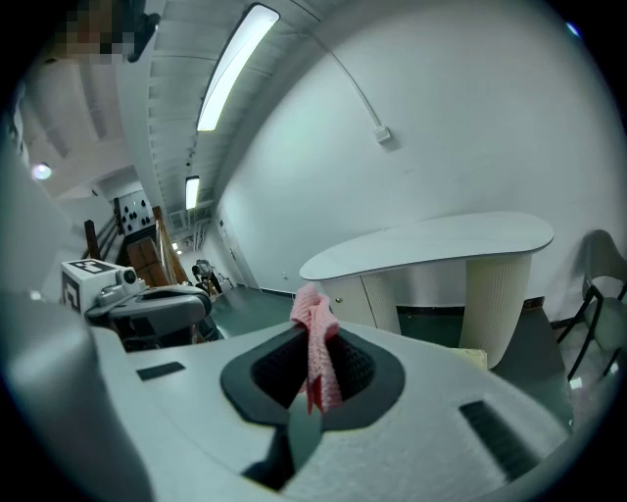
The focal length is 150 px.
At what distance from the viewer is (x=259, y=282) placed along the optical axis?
303.6cm

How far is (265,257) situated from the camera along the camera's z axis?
2326 mm

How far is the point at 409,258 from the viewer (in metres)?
0.484

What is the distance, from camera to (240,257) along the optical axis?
3213 mm

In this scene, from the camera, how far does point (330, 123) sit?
0.902 meters

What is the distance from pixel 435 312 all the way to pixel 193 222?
5.168 meters

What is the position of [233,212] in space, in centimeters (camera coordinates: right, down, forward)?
(-154.1, -64.7, 255.4)

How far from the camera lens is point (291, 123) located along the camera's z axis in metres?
1.096

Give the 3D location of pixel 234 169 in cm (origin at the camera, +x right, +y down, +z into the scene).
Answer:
(-126.4, -121.7, 200.0)

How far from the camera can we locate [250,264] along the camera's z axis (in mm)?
2950

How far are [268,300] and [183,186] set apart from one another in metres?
2.732

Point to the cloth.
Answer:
(315,346)

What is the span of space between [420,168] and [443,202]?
241 mm

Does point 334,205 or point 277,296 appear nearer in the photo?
point 334,205

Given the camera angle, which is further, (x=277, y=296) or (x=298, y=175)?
(x=277, y=296)

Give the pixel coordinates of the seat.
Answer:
(472, 358)

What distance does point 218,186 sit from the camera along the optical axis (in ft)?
8.709

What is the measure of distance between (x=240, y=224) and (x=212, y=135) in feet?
4.977

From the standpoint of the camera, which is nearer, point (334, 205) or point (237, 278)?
point (334, 205)
